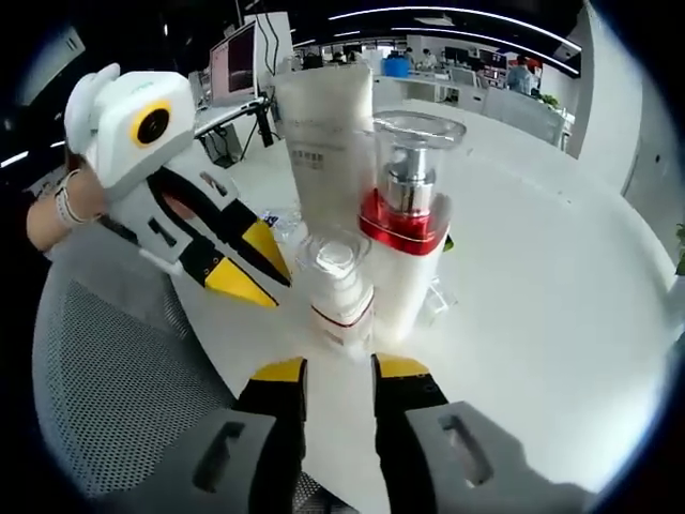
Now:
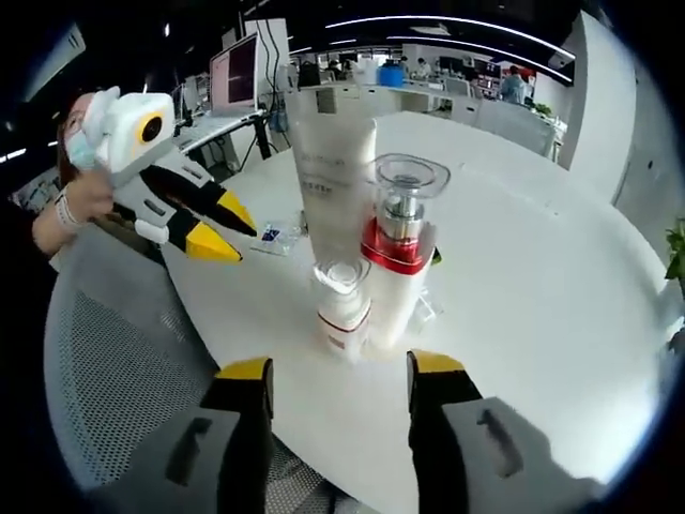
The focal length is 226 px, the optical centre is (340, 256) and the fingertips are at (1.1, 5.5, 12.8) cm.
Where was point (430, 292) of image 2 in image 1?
[441, 281]
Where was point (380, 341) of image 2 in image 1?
[385, 336]
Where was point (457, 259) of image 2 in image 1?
[469, 249]
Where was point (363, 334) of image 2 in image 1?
[365, 329]
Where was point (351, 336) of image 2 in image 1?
[350, 331]
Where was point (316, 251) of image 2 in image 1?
[311, 232]
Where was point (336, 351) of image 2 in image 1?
[335, 348]
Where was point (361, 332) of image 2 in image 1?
[362, 326]
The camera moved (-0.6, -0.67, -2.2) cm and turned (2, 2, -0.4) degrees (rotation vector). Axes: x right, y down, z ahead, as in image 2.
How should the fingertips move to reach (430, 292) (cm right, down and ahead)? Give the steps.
Match in image 1: (441, 281)
Lens distortion: small
Corrected for the turn = (441, 281) rotated by (-2, -2, 0.4) degrees = (432, 289)
Disparity in y = 289 - 292 = -3 px, too small to triangulate
Depth ≈ 23.7 cm
Right of the camera ≈ 10.0 cm
Down from the camera ≈ 4.0 cm
Offset = (right, down, depth) - fingertips = (10.0, 4.0, 23.7) - (1.1, 5.5, 12.8) = (8.9, -1.5, 10.9) cm
If I closed now, would that point be between the fingertips? no
